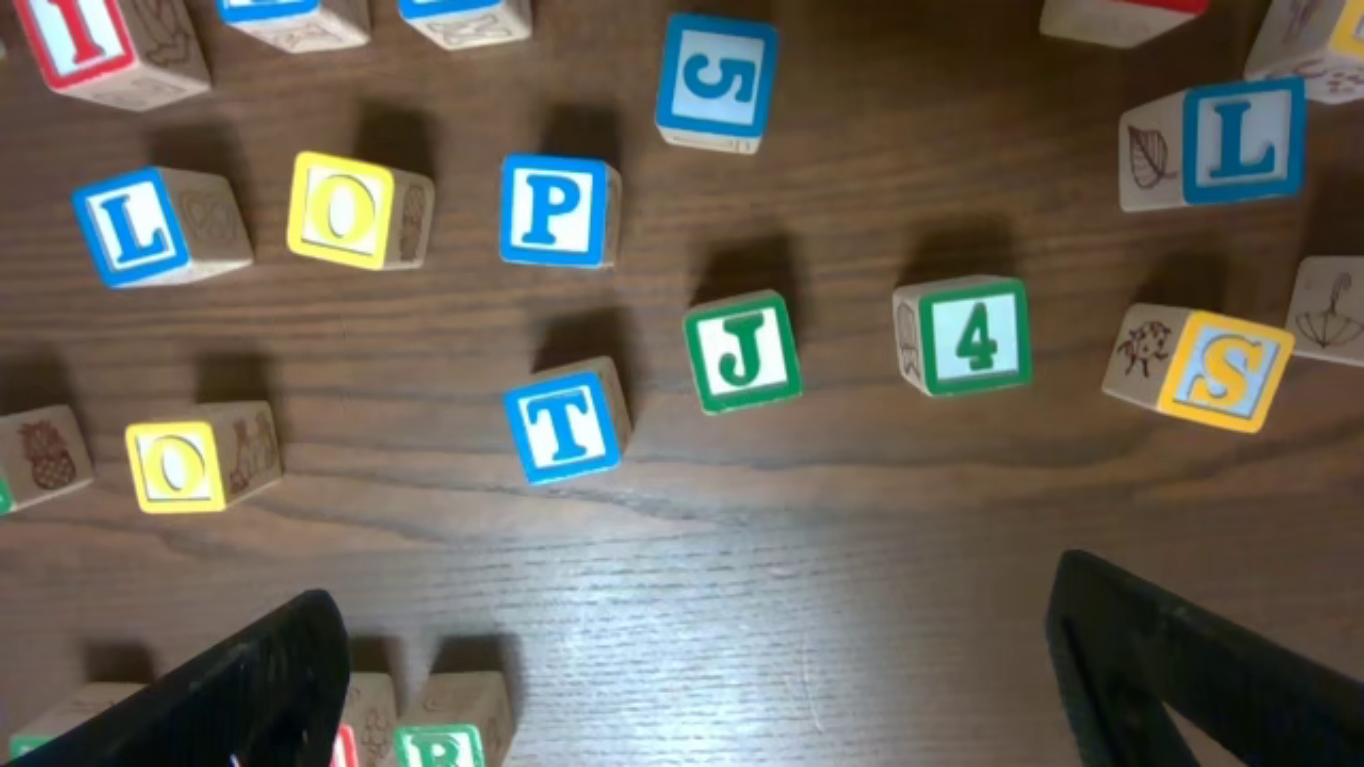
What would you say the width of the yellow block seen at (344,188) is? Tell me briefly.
I'd put it at 3.0 cm.
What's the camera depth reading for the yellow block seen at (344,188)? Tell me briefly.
Its depth is about 19.9 cm.
